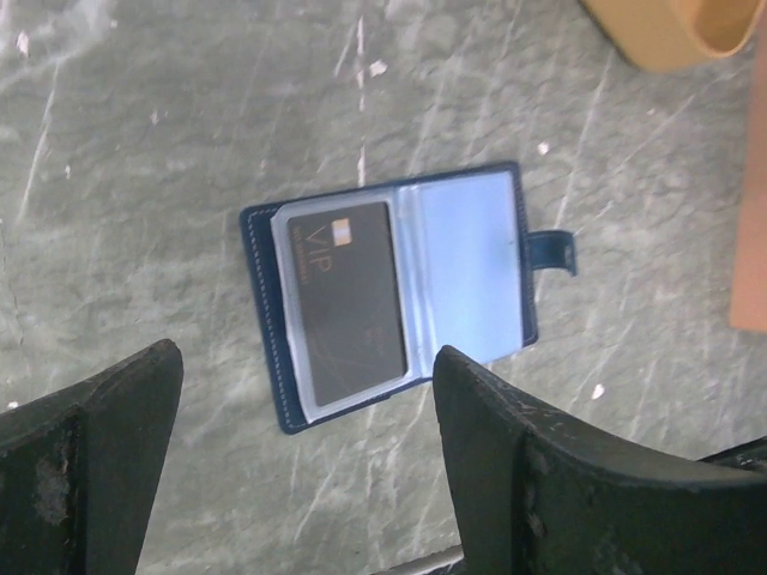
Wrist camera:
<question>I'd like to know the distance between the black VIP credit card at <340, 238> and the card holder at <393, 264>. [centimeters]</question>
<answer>Approx. 3.1 cm</answer>
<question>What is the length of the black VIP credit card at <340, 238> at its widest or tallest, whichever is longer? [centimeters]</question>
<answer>Approx. 8.5 cm</answer>
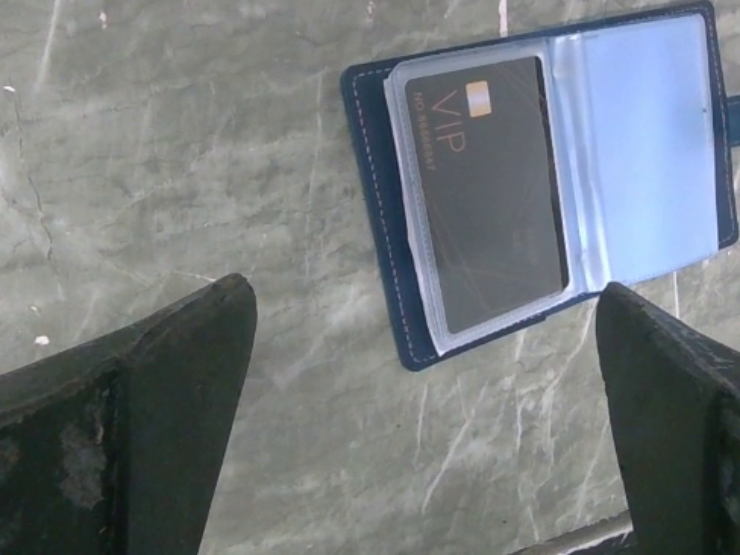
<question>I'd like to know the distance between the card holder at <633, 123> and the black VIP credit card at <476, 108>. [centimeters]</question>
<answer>Approx. 6.5 cm</answer>
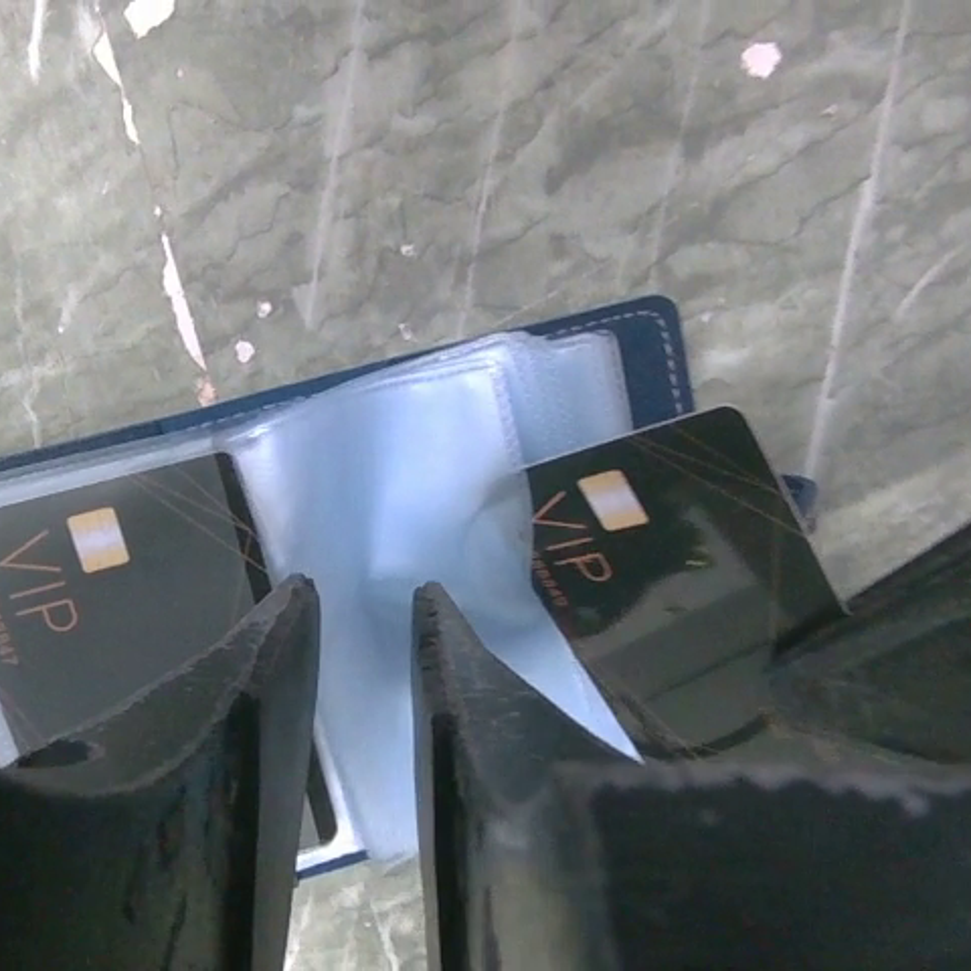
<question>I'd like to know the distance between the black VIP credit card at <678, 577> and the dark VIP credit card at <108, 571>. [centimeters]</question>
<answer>Approx. 10.2 cm</answer>
